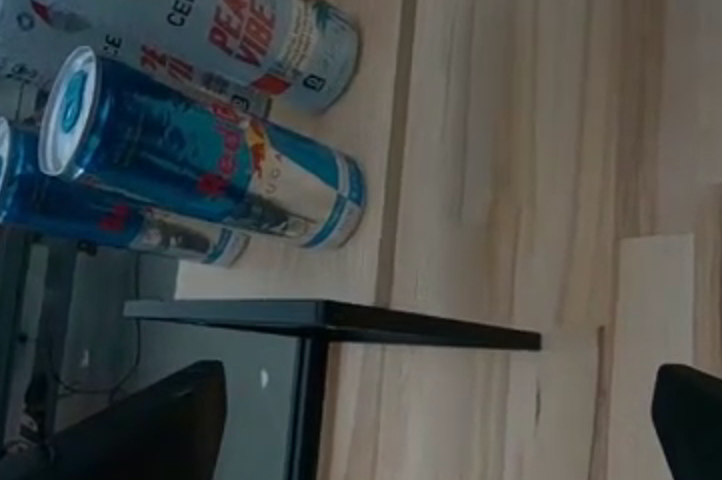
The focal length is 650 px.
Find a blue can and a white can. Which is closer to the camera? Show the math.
Blue can: pixel (191, 157), depth ≈ 25.0 cm
White can: pixel (17, 37), depth ≈ 28.5 cm
Compare the depths: 25.0 < 28.5
Closer to the camera: blue can
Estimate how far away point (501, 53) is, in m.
0.461
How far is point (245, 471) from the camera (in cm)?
57.4
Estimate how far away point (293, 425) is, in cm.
53.4
